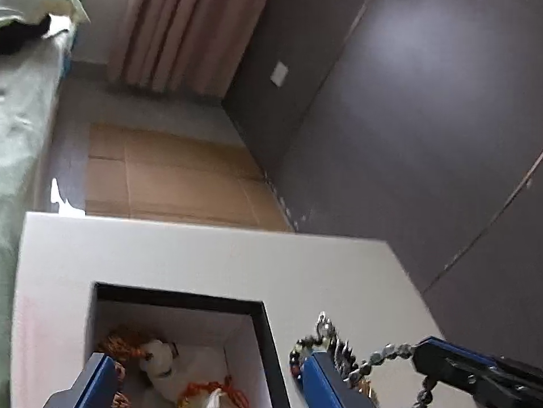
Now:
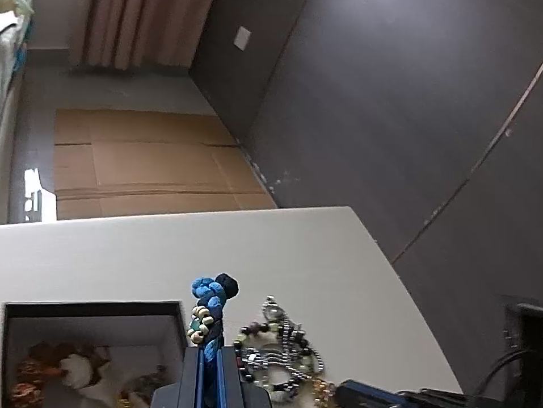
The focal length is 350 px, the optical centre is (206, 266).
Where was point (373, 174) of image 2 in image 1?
[398, 216]
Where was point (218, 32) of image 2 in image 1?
[255, 66]
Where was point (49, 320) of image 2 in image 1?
[132, 305]
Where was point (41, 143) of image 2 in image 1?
[75, 153]
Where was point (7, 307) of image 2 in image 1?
[96, 285]
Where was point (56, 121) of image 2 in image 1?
[91, 133]
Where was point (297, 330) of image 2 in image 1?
[346, 347]
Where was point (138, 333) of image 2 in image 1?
[211, 330]
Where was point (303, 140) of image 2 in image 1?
[332, 178]
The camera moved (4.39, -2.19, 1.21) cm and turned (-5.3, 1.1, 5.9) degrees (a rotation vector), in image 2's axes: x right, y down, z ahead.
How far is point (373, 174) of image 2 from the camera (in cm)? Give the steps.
In image 1: (398, 216)
Lens distortion: too large to triangulate
Depth: about 75.1 cm
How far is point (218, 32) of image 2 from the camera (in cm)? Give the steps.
In image 1: (255, 66)
Lens distortion: too large to triangulate
Depth: about 128.9 cm
